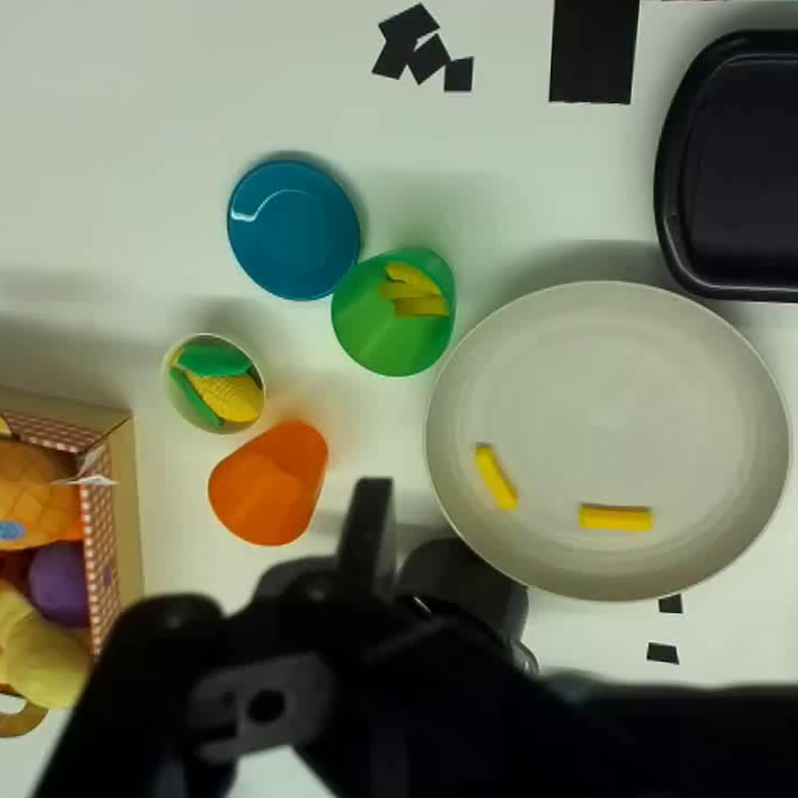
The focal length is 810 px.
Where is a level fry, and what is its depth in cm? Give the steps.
Position in the image: (615, 518)
Endpoints: (577, 516), (652, 520)
Apparent span = sqrt((652 - 577)^2 + (520 - 516)^2) = 75 px
Actual span: about 5.5 cm
Distance from the camera = focal length * actual span / apparent span = 810 * 5.5 / 75 = 59.4 cm
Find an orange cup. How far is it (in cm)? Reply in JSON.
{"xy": [270, 482], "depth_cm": 58.5}
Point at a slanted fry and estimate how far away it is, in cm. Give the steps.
Position in the image: (497, 478)
Endpoints: (476, 445), (512, 510)
Apparent span = sqrt((512 - 476)^2 + (510 - 445)^2) = 74 px
Actual span: about 5.7 cm
Distance from the camera = focal length * actual span / apparent span = 810 * 5.7 / 74 = 62.4 cm
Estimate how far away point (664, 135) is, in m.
0.488
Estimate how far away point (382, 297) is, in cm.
56.4
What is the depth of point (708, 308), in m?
0.543
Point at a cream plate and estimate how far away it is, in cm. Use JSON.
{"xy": [626, 389], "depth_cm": 57.0}
